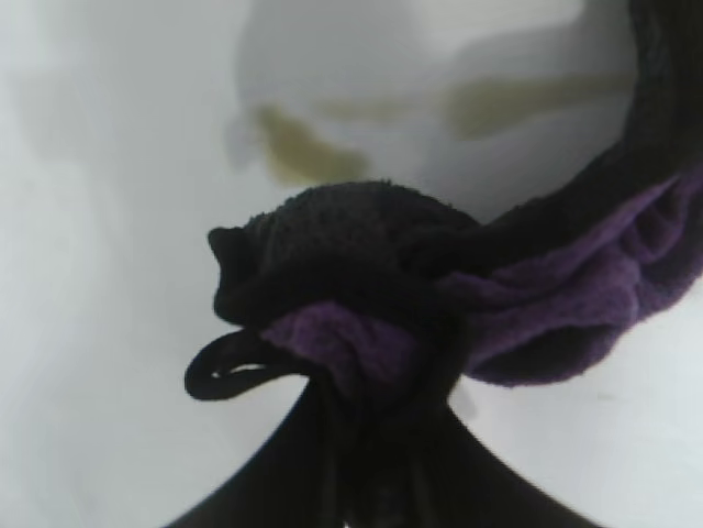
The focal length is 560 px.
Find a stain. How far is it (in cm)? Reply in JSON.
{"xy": [301, 160], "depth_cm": 15.9}
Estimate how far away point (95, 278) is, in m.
0.199
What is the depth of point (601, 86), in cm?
12.9
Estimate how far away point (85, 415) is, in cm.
22.4
